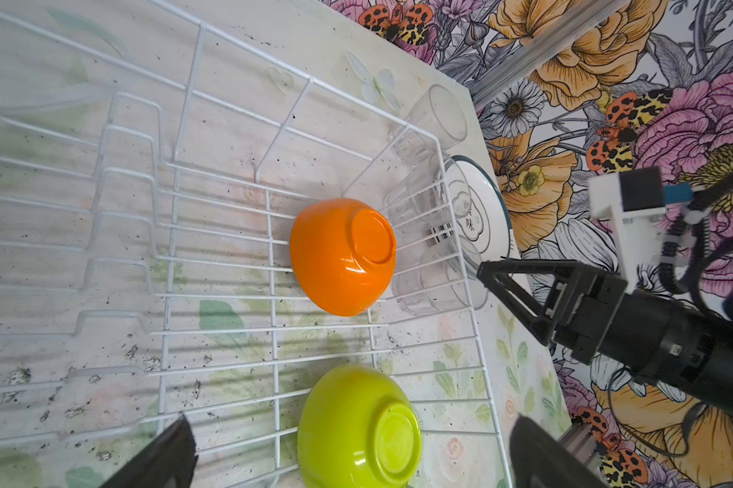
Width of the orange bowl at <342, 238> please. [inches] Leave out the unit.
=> 3.9
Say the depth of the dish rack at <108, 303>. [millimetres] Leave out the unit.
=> 231
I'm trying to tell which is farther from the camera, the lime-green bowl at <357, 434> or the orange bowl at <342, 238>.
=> orange bowl
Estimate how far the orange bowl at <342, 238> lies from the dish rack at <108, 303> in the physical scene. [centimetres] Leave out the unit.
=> 18.1
